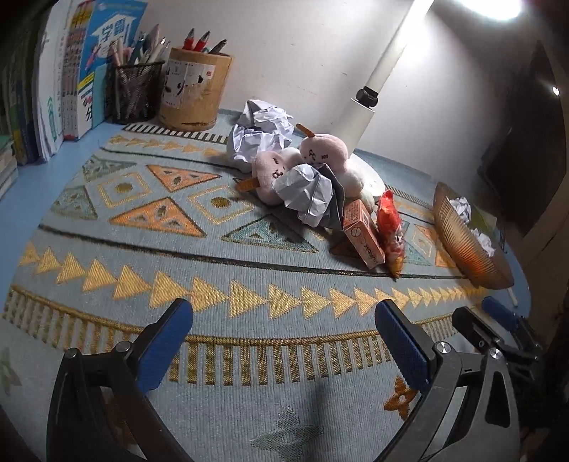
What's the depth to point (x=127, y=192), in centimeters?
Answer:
approx. 16.2 cm
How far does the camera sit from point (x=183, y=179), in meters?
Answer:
approx. 0.199 m
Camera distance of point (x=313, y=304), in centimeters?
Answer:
approx. 15.9 cm
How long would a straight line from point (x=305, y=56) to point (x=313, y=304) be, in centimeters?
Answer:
approx. 36.9 cm
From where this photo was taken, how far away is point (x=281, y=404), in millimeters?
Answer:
approx. 102 mm
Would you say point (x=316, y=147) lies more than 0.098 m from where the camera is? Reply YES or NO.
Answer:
YES
